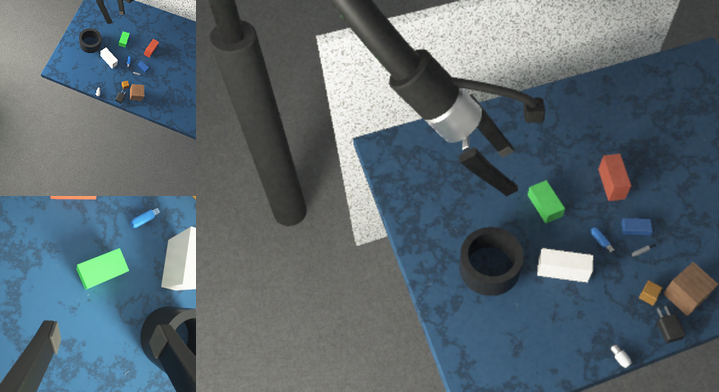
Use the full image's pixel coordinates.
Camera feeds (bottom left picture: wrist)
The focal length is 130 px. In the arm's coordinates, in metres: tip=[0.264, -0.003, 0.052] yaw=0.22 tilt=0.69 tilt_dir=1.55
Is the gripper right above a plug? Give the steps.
Plug: pixel (144, 218)
Spot straight below the gripper: (90, 316)
Error right in the image ~ 0.079 m
Error up in the image ~ 0.153 m
Image right, in the arm's axes = (cos(yaw), sin(yaw)) = (cos(0.22), sin(0.22)) = (0.976, 0.218)
Image up, in the arm's axes = (-sin(yaw), cos(yaw)) = (-0.218, 0.976)
Move = error right * image right + error up * image up = 0.079 * (0.976, 0.218) + 0.153 * (-0.218, 0.976) = (0.044, 0.167) m
Target = tip + move = (0.264, -0.003) + (0.044, 0.167) = (0.308, 0.164) m
Distance to move = sqrt(0.044**2 + 0.167**2) = 0.173 m
Lined up (within 0.02 m)? 0.173 >= 0.02, so no
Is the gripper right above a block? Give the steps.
Block: pixel (102, 268)
Spot straight below the gripper: (90, 316)
Error right in the image ~ 0.011 m
Error up in the image ~ 0.066 m
Image right, in the arm's axes = (cos(yaw), sin(yaw)) = (cos(0.22), sin(0.22)) = (0.976, 0.218)
Image up, in the arm's axes = (-sin(yaw), cos(yaw)) = (-0.218, 0.976)
Move = error right * image right + error up * image up = 0.011 * (0.976, 0.218) + 0.066 * (-0.218, 0.976) = (-0.004, 0.067) m
Target = tip + move = (0.264, -0.003) + (-0.004, 0.067) = (0.260, 0.064) m
Distance to move = sqrt((-0.004)**2 + 0.067**2) = 0.067 m
Lined up (within 0.02 m)? 0.067 >= 0.02, so no
